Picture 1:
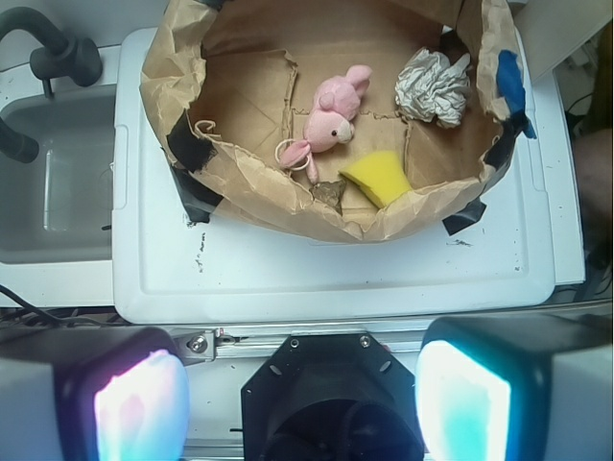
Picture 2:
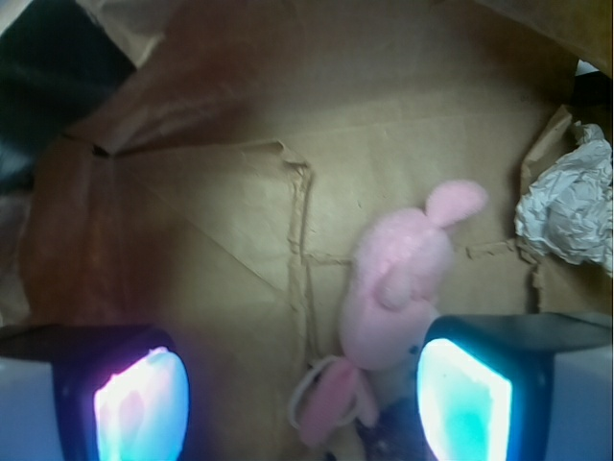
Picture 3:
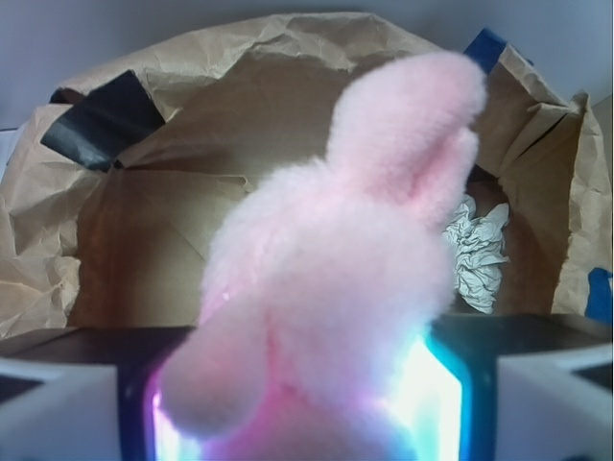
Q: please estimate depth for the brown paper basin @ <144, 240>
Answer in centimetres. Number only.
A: 19.8
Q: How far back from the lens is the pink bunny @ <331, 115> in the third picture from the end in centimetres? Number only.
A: 25.3
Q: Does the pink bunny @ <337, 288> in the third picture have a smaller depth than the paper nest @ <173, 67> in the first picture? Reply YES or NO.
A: YES
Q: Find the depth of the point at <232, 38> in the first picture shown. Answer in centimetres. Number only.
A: 29.1
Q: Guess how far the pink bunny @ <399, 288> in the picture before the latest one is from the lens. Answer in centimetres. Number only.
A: 10.7
